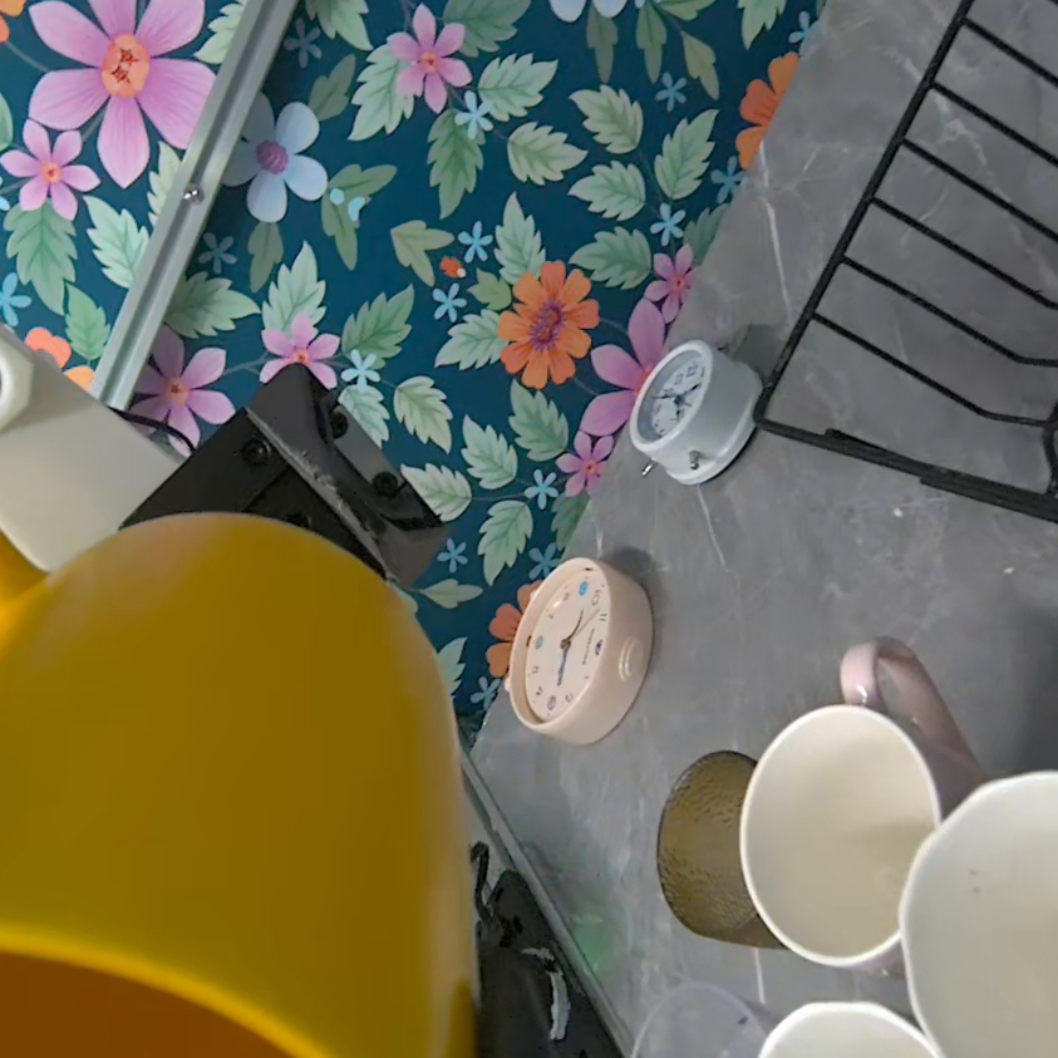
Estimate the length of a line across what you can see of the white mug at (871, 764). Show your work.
Actual span ~ 11.0 cm
Opposite edges: (792, 949), (917, 660)
Apparent span = sqrt((917 - 792)**2 + (949 - 660)**2) = 315 px
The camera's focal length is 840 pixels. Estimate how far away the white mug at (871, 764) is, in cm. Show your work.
Distance from the camera = focal length * actual span / apparent span = 840 * 11.0 / 315 = 29.3 cm
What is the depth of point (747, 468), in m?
0.56
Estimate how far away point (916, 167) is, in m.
0.52
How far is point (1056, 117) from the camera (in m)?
0.44
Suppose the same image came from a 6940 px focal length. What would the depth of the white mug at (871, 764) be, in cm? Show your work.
Distance from the camera = focal length * actual span / apparent span = 6940 * 11.0 / 315 = 242.3 cm
